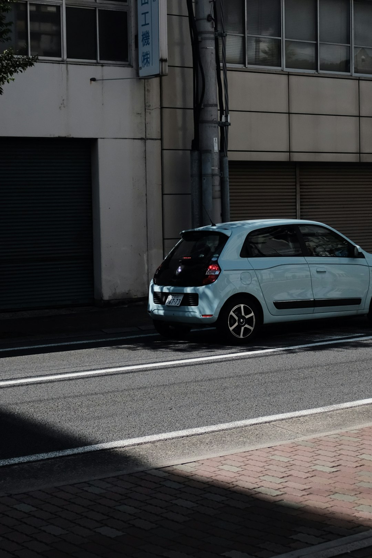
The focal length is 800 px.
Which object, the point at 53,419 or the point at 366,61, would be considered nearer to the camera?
the point at 53,419

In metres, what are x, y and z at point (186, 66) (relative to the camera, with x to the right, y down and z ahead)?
(0.00, -4.64, 17.48)

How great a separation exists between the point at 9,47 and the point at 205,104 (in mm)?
4014

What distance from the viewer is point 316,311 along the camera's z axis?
11570 millimetres

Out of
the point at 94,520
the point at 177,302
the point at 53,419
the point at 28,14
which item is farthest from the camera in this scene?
the point at 28,14

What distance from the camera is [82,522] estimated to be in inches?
171

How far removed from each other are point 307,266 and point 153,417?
5.12 meters

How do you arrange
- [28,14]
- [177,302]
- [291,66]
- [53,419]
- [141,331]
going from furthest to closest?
[291,66] → [28,14] → [141,331] → [177,302] → [53,419]

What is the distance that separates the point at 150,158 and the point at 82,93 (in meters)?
1.97

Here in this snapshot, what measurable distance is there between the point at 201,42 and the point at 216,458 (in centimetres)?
1220

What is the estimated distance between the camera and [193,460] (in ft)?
17.7

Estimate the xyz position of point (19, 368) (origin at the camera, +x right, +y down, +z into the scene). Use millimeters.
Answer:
(-2012, 1078, 9664)

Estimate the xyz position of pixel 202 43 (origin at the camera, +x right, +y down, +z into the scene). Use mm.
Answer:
(322, -4728, 16094)

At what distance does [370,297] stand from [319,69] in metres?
9.09

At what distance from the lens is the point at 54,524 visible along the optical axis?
4.30 metres

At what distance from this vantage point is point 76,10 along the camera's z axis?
16562mm

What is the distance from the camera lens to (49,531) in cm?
421

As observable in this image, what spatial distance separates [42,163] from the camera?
1638cm

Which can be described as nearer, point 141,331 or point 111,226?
point 141,331

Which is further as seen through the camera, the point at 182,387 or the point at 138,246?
the point at 138,246

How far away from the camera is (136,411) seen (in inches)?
283

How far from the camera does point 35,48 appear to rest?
1622cm

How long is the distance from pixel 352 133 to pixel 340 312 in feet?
30.0
